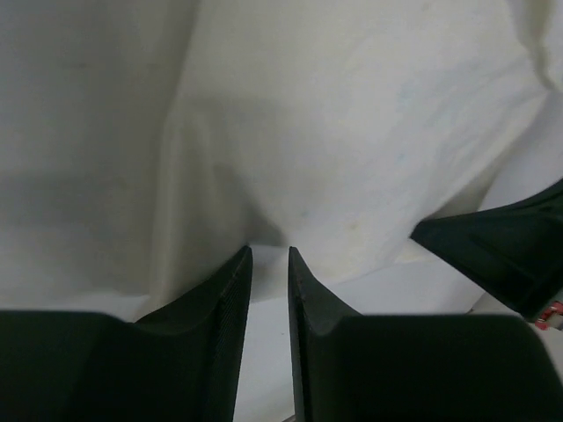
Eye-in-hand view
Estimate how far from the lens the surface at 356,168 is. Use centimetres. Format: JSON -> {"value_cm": 17.3}
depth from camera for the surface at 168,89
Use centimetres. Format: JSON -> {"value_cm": 9.6}
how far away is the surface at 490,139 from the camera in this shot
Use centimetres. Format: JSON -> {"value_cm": 24.6}
